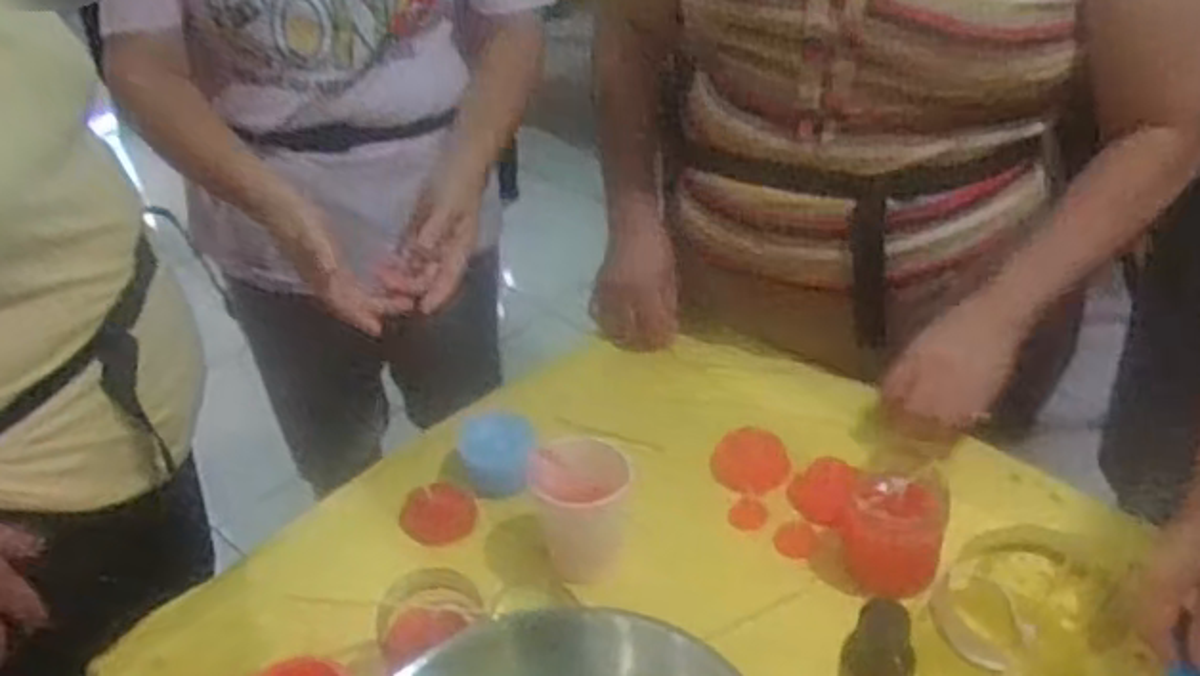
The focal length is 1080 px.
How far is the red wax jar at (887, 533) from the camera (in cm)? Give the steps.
Opposite edges: (894, 477), (894, 598)
Real size: about 8.7 cm
Apparent size = 598 - 477 = 121 px
Depth = focal length * real size / apparent size = 1080 * 8.7 / 121 = 77.7 cm
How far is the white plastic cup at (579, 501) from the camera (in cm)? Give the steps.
Opposite edges: (581, 436), (581, 584)
Real size: about 10.8 cm
Apparent size = 584 - 436 = 148 px
Depth = focal length * real size / apparent size = 1080 * 10.8 / 148 = 78.8 cm
